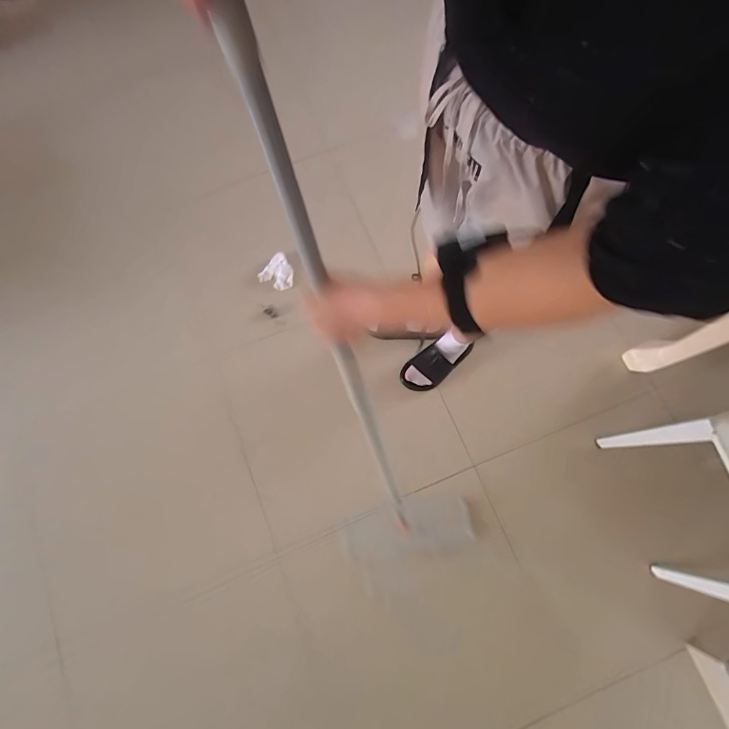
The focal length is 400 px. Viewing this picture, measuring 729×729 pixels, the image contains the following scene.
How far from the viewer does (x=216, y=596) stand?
1.003 m

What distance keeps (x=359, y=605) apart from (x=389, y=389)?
0.581 meters

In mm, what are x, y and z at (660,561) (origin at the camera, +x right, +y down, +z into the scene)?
(770, 510, 1030)

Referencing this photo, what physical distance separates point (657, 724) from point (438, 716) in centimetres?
116.0

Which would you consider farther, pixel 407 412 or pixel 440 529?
pixel 407 412

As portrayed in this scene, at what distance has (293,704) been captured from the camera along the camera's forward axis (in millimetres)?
954

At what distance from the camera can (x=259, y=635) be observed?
1001 millimetres

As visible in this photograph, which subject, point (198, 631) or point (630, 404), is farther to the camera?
point (630, 404)

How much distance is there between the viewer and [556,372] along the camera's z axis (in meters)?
1.200

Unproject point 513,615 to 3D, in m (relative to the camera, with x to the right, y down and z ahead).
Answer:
(0.389, 0.652, 1.039)

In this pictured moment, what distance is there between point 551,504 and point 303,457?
0.715 m

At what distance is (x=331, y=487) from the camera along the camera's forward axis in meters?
1.139

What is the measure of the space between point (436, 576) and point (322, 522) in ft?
1.087

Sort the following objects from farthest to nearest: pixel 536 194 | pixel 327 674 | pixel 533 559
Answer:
pixel 533 559, pixel 327 674, pixel 536 194

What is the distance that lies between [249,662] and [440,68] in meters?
1.248

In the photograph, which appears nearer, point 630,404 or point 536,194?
point 536,194

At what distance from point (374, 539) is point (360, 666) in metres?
0.283

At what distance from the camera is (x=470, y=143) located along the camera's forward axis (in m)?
0.436

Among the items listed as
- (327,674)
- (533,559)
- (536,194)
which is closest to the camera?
(536,194)

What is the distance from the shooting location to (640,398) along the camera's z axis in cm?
113.7

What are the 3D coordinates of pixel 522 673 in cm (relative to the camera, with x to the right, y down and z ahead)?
(39.4, 76.7, 99.4)

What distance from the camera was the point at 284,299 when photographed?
4.117 ft

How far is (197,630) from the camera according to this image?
100.1 centimetres
